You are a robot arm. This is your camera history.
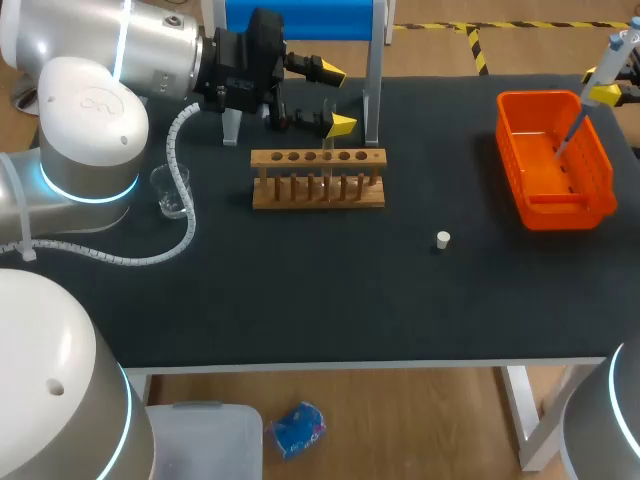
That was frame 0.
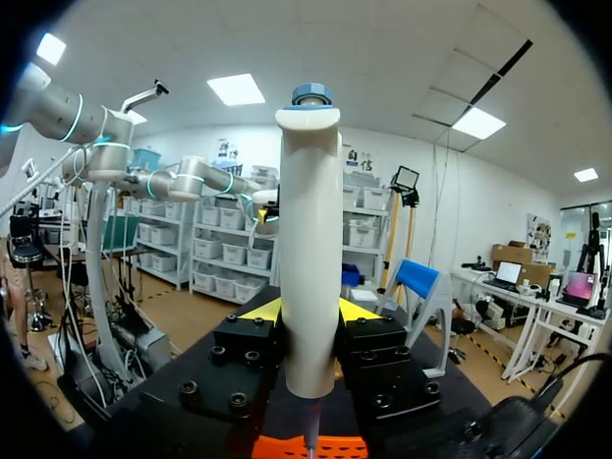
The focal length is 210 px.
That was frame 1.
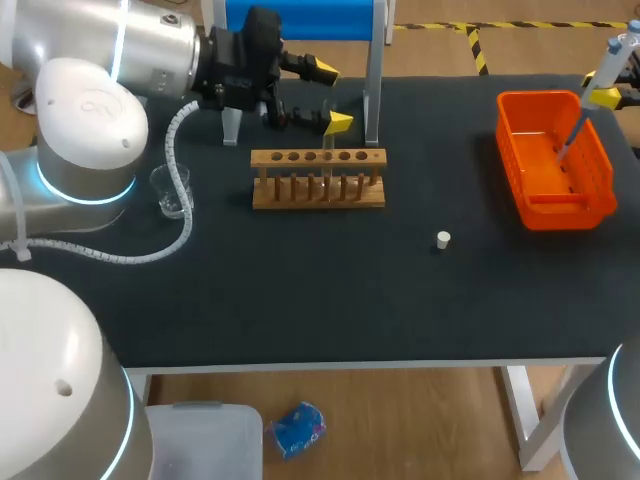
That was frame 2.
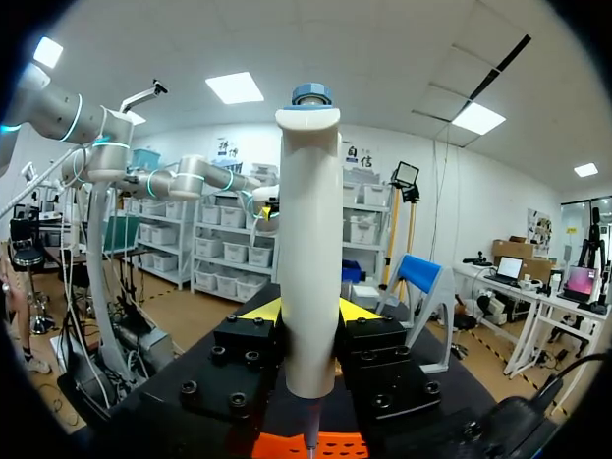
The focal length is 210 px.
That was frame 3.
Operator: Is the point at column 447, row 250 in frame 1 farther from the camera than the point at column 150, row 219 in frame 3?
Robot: No.
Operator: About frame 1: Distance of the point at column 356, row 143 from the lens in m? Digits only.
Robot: 2.71
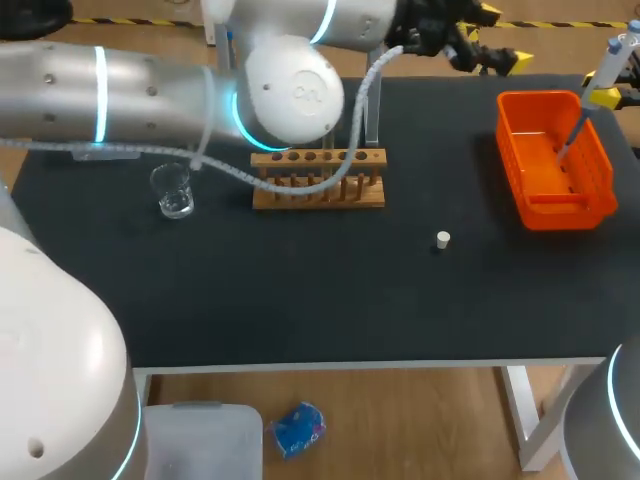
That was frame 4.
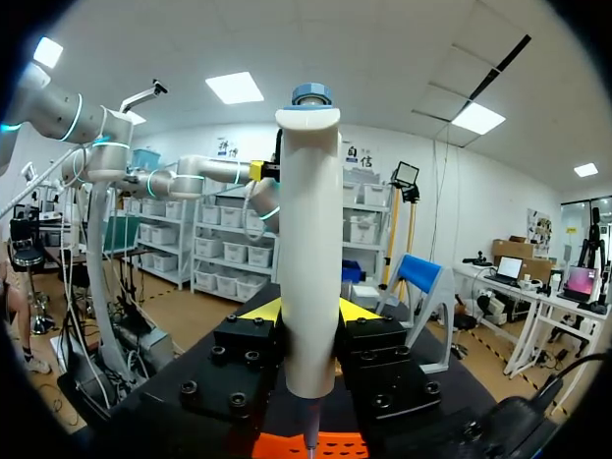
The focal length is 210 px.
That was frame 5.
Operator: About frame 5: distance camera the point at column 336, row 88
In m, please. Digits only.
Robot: 1.92
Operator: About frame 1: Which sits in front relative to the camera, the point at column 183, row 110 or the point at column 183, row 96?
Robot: point at column 183, row 96
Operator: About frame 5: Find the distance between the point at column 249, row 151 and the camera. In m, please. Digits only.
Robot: 2.89
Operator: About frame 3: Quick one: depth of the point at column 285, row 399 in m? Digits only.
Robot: 0.29
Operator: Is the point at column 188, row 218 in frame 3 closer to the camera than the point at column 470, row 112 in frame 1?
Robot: No.
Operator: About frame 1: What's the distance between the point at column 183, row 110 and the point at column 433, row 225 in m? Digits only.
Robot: 4.15
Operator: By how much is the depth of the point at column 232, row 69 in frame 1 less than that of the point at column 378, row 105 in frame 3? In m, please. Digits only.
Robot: 0.47
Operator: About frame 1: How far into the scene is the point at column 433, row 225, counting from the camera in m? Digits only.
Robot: 2.54
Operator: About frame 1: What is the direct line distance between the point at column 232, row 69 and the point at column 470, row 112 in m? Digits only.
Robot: 2.69
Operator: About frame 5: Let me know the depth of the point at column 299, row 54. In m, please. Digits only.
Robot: 1.41
